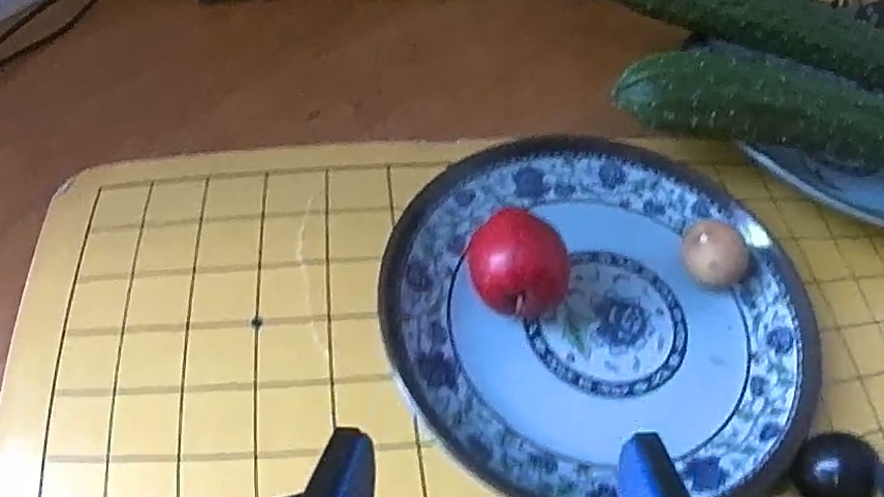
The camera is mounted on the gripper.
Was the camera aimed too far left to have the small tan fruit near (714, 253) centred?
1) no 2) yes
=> 2
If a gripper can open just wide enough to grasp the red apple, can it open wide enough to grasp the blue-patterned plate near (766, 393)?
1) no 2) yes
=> 1
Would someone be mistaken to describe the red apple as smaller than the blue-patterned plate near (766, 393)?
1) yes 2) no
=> 2
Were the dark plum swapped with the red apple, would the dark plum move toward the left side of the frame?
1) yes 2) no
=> 1
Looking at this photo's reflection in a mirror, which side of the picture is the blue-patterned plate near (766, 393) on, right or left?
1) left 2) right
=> 1
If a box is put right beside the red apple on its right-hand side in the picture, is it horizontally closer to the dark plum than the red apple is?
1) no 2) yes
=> 2
